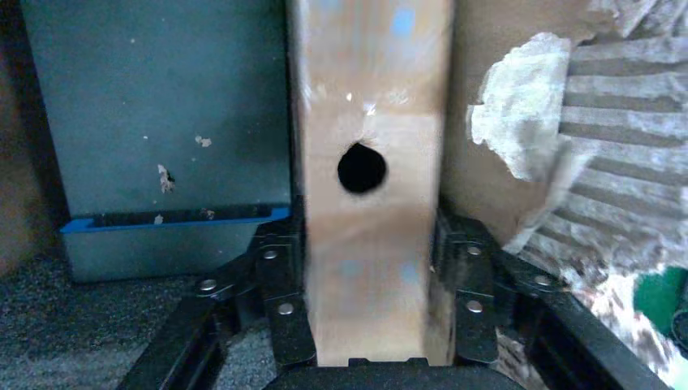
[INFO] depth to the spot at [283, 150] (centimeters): 27
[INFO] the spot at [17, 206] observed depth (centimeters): 24
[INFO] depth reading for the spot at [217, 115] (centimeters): 26
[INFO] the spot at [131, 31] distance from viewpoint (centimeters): 23
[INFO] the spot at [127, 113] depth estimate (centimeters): 24
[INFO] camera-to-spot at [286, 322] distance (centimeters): 9
